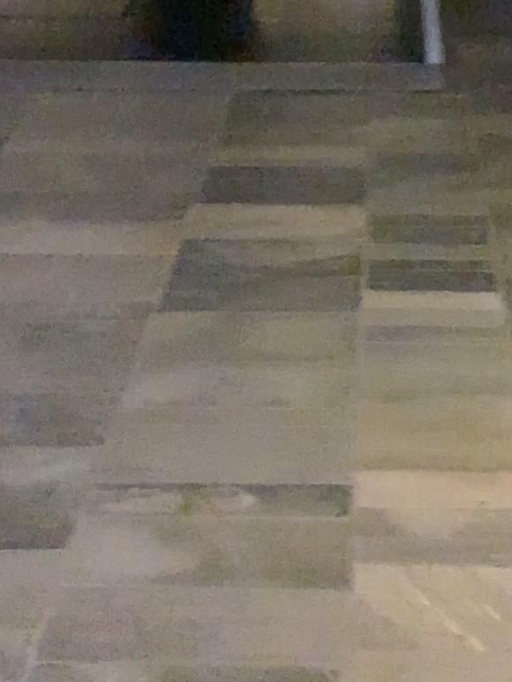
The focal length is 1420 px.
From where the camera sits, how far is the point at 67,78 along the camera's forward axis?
4644mm

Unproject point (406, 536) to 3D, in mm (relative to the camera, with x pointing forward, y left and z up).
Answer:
(2331, -245, -316)

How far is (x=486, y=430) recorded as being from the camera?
2.61m

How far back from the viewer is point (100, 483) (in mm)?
2495

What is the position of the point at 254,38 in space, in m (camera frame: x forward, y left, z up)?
(4.87, 0.01, 1.05)

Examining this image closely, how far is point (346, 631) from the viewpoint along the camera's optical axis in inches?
83.8

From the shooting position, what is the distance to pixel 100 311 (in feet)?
10.1

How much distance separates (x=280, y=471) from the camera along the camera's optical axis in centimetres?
252

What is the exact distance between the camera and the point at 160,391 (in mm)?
2772

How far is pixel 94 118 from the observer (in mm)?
4248

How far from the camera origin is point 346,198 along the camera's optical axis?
3.61 meters
